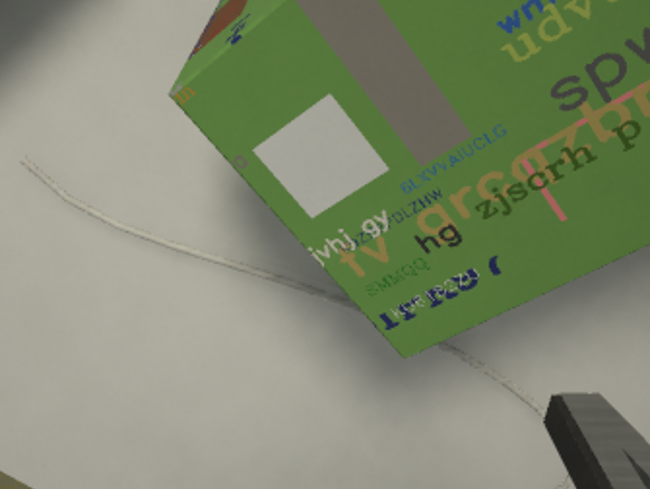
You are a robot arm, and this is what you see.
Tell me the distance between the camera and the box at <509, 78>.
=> 168 mm
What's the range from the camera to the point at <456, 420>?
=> 328 mm
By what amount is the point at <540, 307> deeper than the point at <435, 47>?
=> 128 mm
